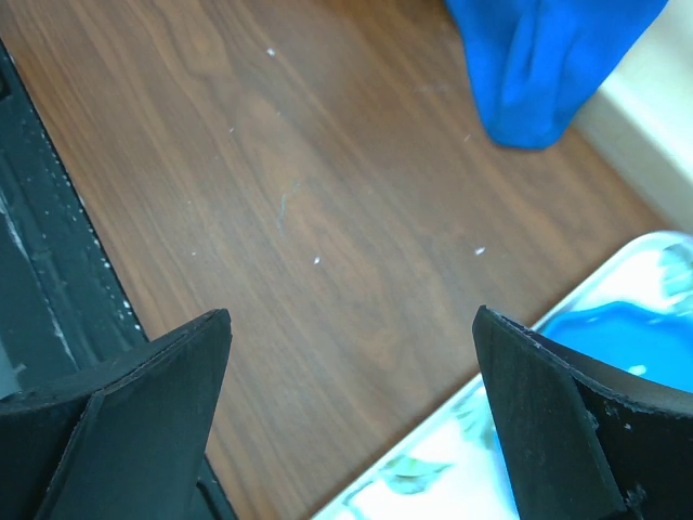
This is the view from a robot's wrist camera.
**Question:** If this photo were flipped left to right, which half would the part of the blue plate located at (x=648, y=343) appear in, right or left?
**Answer:** left

**Question:** If the centre marker had to be moved to sit on the blue plate located at (x=648, y=343), should the marker go left or right?
**Answer:** right

